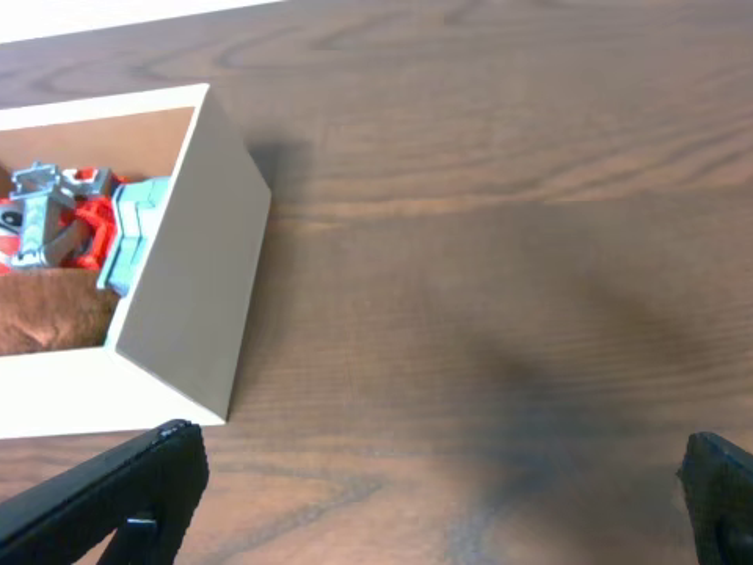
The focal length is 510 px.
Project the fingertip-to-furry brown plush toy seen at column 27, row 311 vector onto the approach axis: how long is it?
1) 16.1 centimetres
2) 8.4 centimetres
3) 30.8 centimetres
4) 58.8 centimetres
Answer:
1
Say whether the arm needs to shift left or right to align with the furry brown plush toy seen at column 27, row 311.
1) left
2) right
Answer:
1
